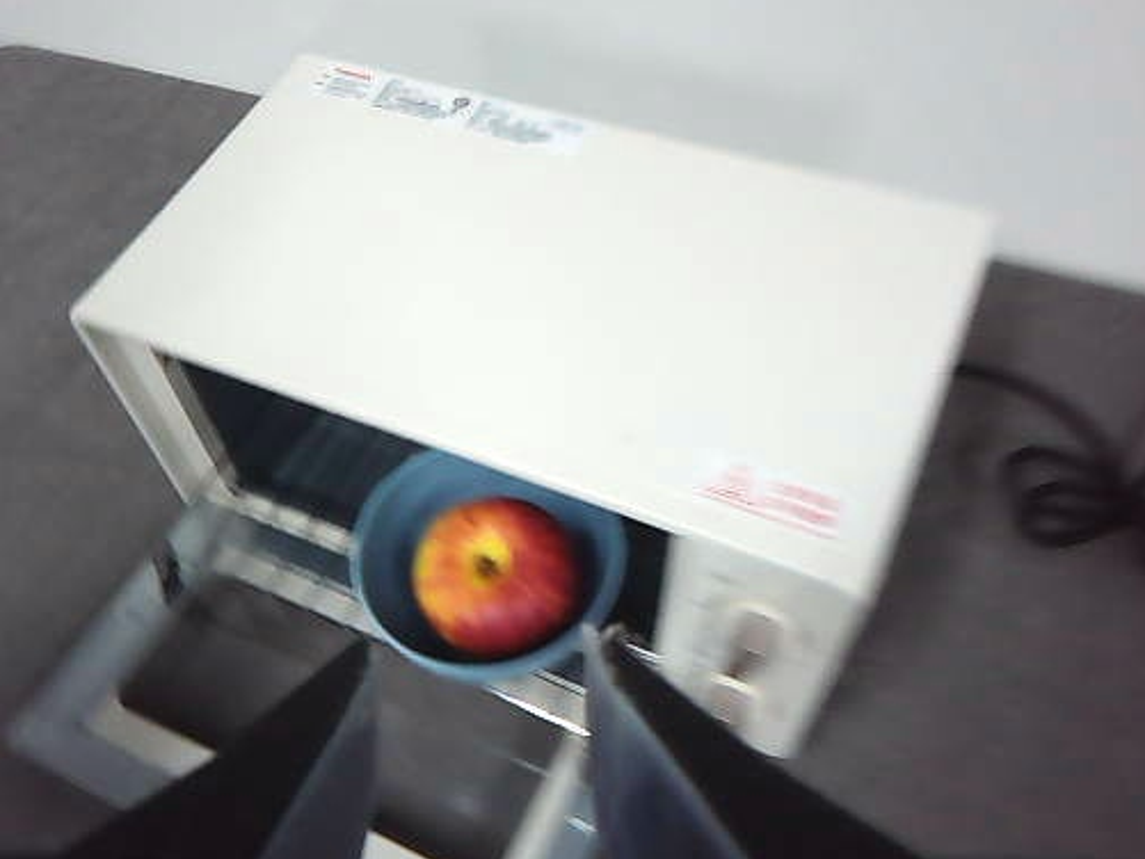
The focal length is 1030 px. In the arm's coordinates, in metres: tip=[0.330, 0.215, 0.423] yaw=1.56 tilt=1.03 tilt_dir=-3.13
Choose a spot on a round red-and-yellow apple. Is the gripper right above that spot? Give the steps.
Round red-and-yellow apple: at (494, 572)
Spot straight below the gripper: below the image
Error right in the image ≈ -0.007 m
Error up in the image ≈ 0.173 m
Image right, in the arm's axes = (cos(yaw), sin(yaw)) = (cos(1.56), sin(1.56)) = (0.011, 1.000)
Image up, in the arm's axes = (-sin(yaw), cos(yaw)) = (-1.000, 0.011)
Move = error right * image right + error up * image up = -0.007 * (0.011, 1.000) + 0.173 * (-1.000, 0.011) = (-0.173, -0.005) m
Target = tip + move = (0.330, 0.215) + (-0.173, -0.005) = (0.157, 0.210) m
Distance to move = sqrt((-0.173)^2 + (-0.005)^2) = 0.173 m
Lined up (within 0.02 m)? 0.173 >= 0.02, so no
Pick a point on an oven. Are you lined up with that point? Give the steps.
Oven: at (540, 304)
Spot straight below the gripper: below the image
Error right in the image ≈ 0.014 m
Error up in the image ≈ 0.263 m
Image right, in the arm's axes = (cos(yaw), sin(yaw)) = (cos(1.56), sin(1.56)) = (0.011, 1.000)
Image up, in the arm's axes = (-sin(yaw), cos(yaw)) = (-1.000, 0.011)
Move = error right * image right + error up * image up = 0.014 * (0.011, 1.000) + 0.263 * (-1.000, 0.011) = (-0.263, 0.017) m
Target = tip + move = (0.330, 0.215) + (-0.263, 0.017) = (0.067, 0.232) m
Distance to move = sqrt((-0.263)^2 + 0.017^2) = 0.264 m
Lined up (within 0.02 m)? 0.264 >= 0.02, so no
